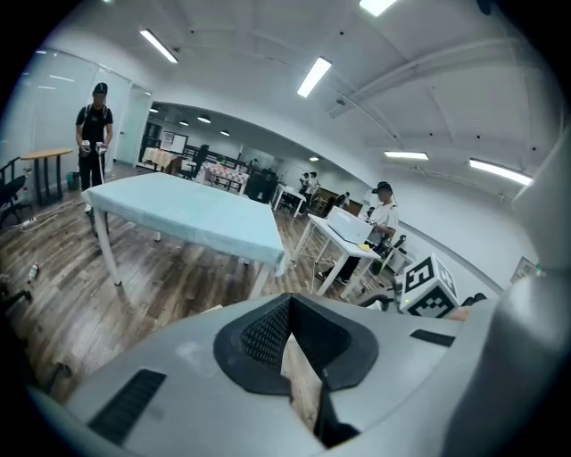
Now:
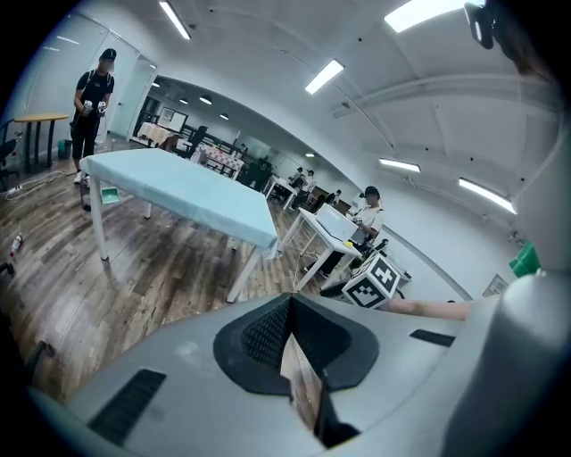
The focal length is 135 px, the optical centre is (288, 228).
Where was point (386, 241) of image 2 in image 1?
[404, 237]
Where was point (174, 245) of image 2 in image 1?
[185, 265]
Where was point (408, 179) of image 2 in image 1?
[417, 169]
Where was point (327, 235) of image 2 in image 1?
[341, 239]
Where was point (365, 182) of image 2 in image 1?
[373, 178]
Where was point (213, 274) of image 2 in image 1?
[226, 292]
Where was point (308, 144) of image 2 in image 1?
[310, 148]
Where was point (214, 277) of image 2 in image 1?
[227, 295]
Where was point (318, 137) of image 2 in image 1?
[320, 140]
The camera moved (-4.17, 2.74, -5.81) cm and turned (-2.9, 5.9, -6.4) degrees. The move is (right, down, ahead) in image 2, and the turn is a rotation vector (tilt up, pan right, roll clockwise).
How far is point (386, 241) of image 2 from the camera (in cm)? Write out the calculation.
In image 1: (404, 237)
Lens distortion: too large to triangulate
Estimated depth ≈ 357.0 cm
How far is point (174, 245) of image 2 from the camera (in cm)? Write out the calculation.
In image 1: (185, 265)
Lens distortion: too large to triangulate
Estimated depth ≈ 107.4 cm
